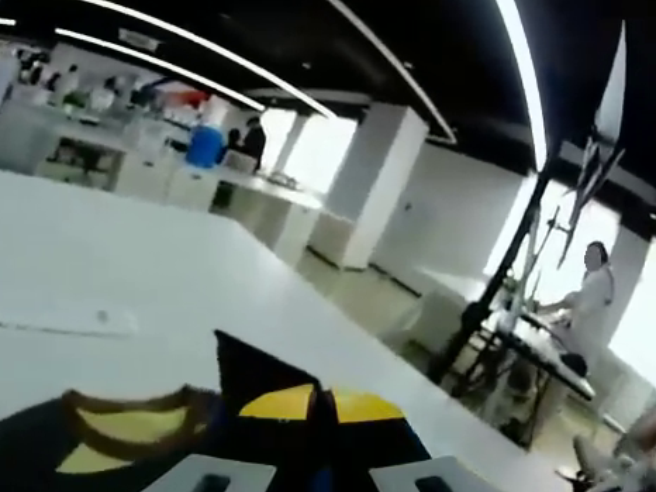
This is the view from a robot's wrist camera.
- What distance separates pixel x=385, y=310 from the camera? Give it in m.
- ~3.3 metres
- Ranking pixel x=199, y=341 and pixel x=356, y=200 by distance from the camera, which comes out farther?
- pixel x=356, y=200
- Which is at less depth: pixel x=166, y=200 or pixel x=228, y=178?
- pixel x=166, y=200
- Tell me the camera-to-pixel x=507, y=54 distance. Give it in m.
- ~1.9 metres
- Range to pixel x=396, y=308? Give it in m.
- ~3.7 metres
